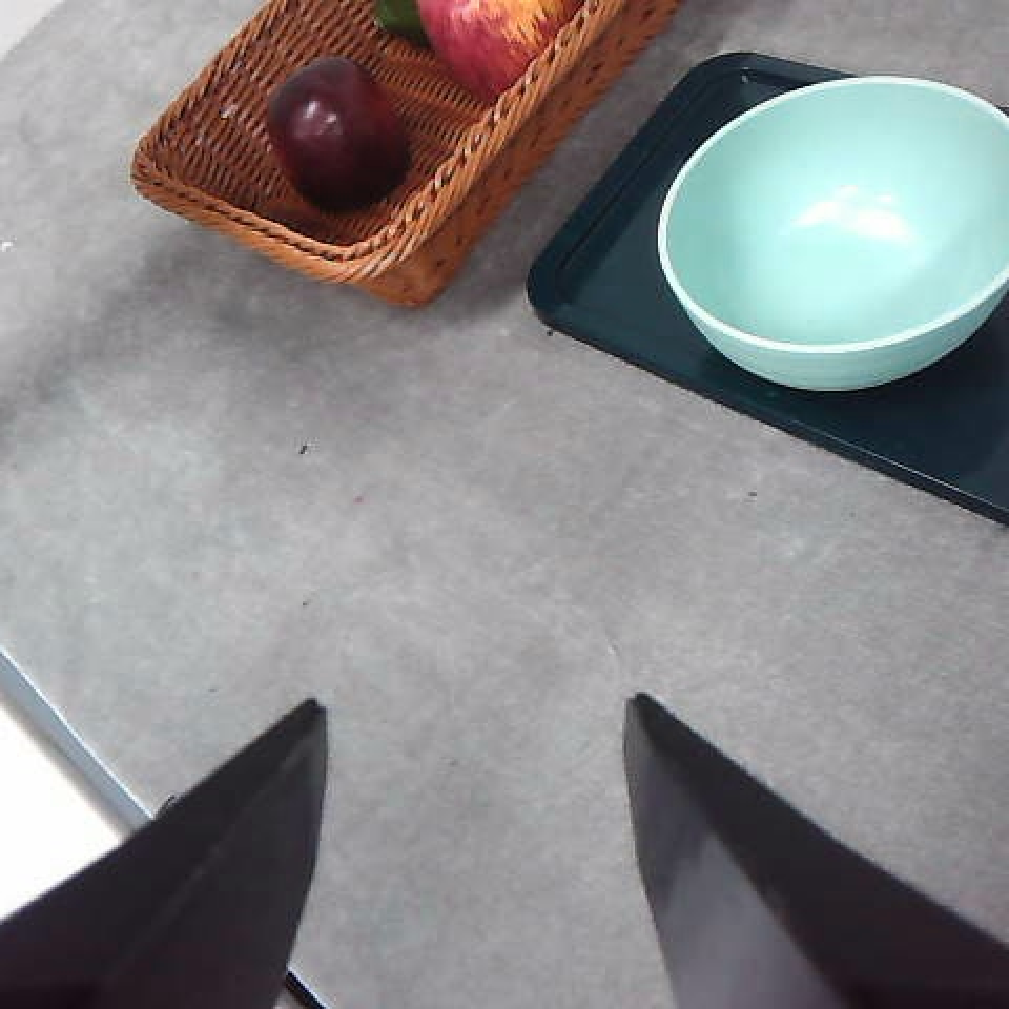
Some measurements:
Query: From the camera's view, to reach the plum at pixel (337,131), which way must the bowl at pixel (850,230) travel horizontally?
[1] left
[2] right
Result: [1] left
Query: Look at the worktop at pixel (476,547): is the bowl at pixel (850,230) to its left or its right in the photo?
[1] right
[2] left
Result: [1] right
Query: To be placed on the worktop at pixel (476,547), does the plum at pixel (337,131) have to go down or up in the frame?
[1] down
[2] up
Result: [1] down
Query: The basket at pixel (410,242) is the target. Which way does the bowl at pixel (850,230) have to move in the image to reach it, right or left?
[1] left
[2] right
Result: [1] left
